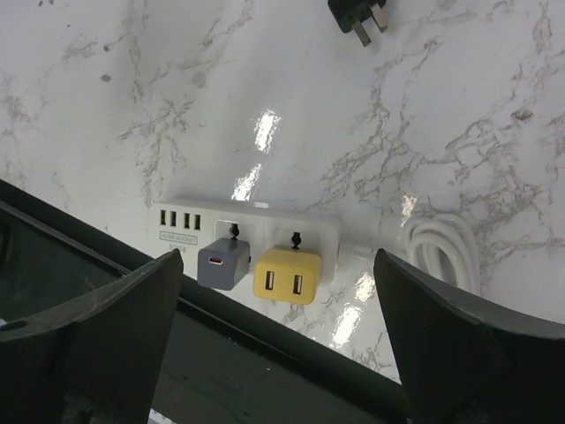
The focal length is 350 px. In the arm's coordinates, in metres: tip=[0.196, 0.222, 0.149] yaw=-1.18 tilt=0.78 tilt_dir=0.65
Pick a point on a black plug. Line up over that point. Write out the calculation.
Black plug: at (350, 12)
Spot straight below the gripper: (314, 223)
Error right in the image ≈ 0.024 m
Error up in the image ≈ 0.142 m
Image right, in the arm's axes = (cos(yaw), sin(yaw)) = (cos(-1.18), sin(-1.18)) = (0.381, -0.925)
Image up, in the arm's axes = (-sin(yaw), cos(yaw)) = (0.925, 0.381)
Move = error right * image right + error up * image up = 0.024 * (0.381, -0.925) + 0.142 * (0.925, 0.381) = (0.140, 0.032) m
New position = tip + move = (0.196, 0.222) + (0.140, 0.032) = (0.336, 0.254) m
Distance to move = sqrt(0.140^2 + 0.032^2) = 0.144 m
Lined up to begin with (within 0.02 m)? 0.144 >= 0.02, so no
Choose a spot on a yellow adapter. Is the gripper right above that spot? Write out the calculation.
Yellow adapter: at (287, 274)
Spot straight below the gripper: (314, 223)
Error right in the image ≈ -0.011 m
Error up in the image ≈ -0.026 m
Image right, in the arm's axes = (cos(yaw), sin(yaw)) = (cos(-1.18), sin(-1.18)) = (0.381, -0.925)
Image up, in the arm's axes = (-sin(yaw), cos(yaw)) = (0.925, 0.381)
Move = error right * image right + error up * image up = -0.011 * (0.381, -0.925) + (-0.026) * (0.925, 0.381) = (-0.028, 0.000) m
New position = tip + move = (0.196, 0.222) + (-0.028, 0.000) = (0.168, 0.222) m
Distance to move = sqrt((-0.028)^2 + 0.000^2) = 0.028 m
Lined up (within 0.02 m)? 0.028 >= 0.02, so no
